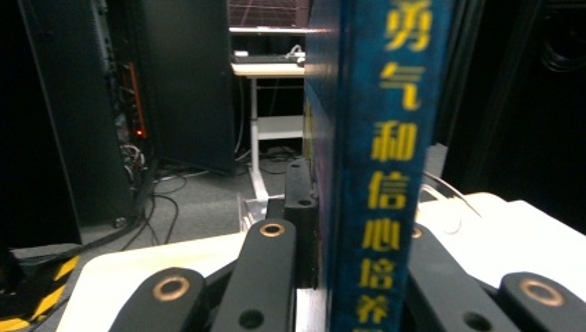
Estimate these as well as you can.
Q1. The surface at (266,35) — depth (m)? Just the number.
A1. 1.683

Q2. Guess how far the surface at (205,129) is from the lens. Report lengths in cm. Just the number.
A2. 170.1

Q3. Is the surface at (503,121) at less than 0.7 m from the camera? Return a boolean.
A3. False

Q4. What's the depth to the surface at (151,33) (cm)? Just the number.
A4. 160.1

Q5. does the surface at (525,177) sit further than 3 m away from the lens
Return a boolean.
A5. False

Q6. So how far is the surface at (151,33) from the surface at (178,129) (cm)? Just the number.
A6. 53.3

